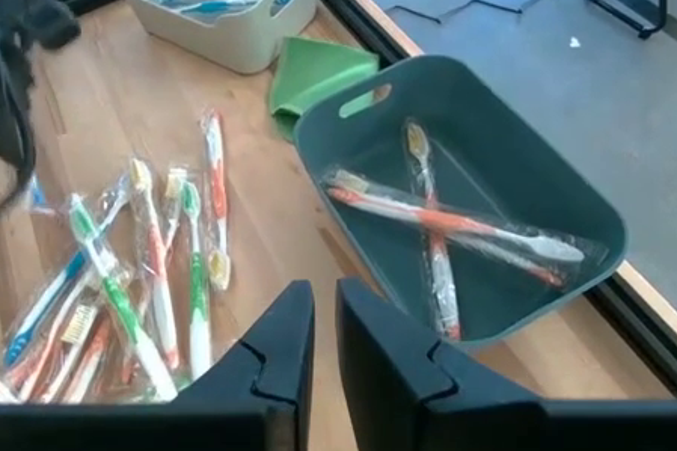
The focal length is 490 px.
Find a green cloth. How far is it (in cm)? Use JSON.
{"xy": [312, 79], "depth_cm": 46.4}
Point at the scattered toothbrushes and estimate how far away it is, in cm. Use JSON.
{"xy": [122, 300], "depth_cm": 36.8}
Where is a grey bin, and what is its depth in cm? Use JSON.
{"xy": [546, 184], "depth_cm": 33.0}
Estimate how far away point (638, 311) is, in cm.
32.0
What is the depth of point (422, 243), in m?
0.370
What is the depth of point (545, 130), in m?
1.396
